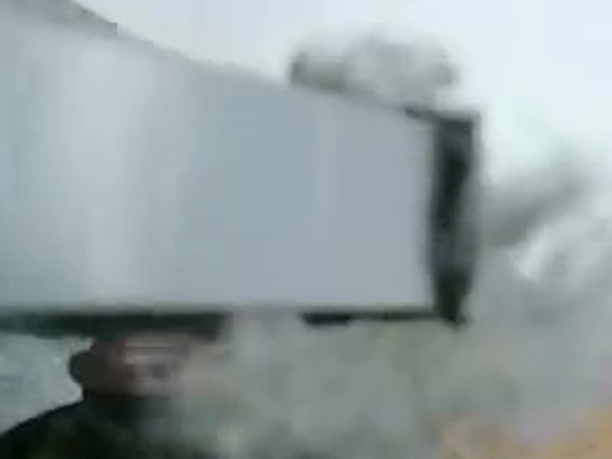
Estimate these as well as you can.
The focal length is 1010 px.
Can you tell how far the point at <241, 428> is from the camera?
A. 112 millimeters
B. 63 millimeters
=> A
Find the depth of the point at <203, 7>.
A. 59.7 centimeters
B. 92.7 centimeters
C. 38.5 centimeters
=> A
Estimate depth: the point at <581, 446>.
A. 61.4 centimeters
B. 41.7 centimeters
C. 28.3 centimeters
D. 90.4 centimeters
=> B
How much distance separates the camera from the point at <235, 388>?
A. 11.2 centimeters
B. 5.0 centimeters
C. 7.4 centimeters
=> A
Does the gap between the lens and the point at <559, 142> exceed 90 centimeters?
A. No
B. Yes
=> A
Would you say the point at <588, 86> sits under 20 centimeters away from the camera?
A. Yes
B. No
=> B
